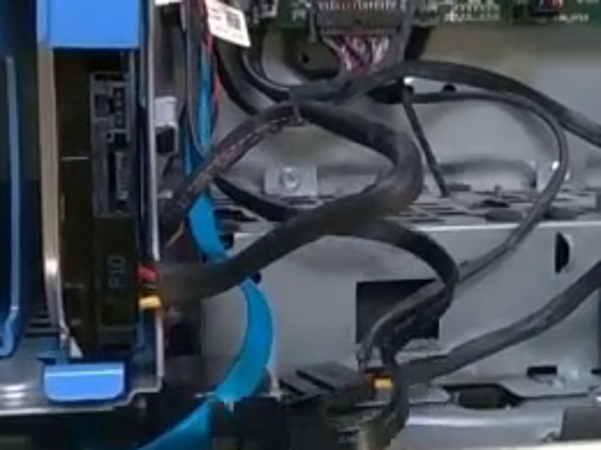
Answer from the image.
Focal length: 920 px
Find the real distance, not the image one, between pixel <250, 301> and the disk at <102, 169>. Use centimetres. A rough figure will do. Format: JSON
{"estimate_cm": 4}
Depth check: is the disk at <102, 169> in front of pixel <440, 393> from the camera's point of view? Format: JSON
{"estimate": true}
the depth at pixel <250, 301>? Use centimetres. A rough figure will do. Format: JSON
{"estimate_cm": 20}
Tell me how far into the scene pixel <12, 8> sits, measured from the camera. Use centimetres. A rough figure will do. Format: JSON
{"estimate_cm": 19}
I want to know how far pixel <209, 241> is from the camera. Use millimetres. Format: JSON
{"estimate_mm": 231}
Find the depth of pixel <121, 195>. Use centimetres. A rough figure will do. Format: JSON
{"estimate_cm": 19}
